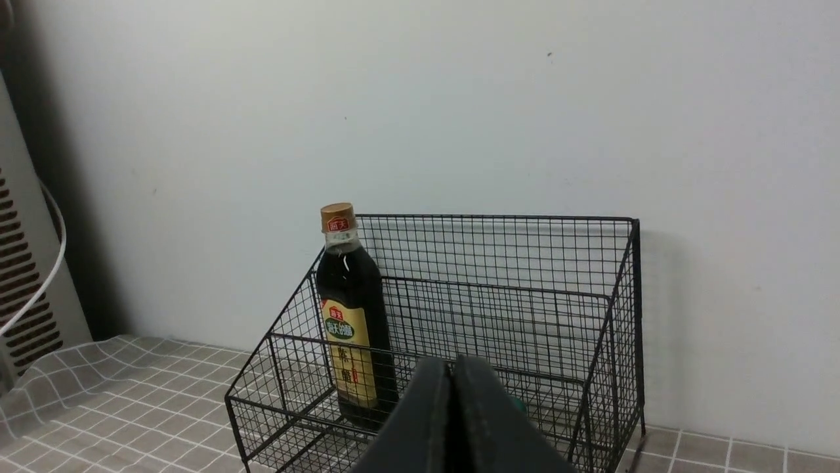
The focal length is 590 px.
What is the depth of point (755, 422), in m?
0.56
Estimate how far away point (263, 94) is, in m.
0.68
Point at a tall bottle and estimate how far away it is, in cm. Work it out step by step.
Location: (348, 278)
Endpoints: (323, 322), (385, 311)
Span in the image = √((385 − 323)² + (322 − 311)²) = 63 px
Physical span ≈ 6.4 cm
Distance = focal length × physical span / span in the image = 590 × 6.4 / 63 = 59.9 cm
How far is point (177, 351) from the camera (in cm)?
90.3
